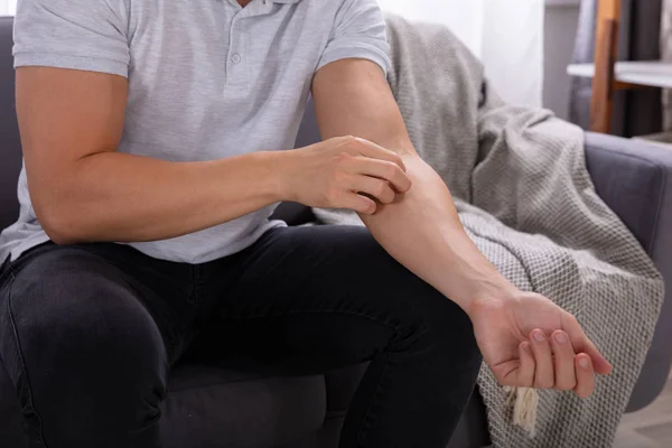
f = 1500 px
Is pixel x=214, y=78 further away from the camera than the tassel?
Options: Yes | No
No
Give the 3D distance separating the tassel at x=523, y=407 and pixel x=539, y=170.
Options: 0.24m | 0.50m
0.50m
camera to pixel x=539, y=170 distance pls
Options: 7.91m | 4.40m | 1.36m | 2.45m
2.45m
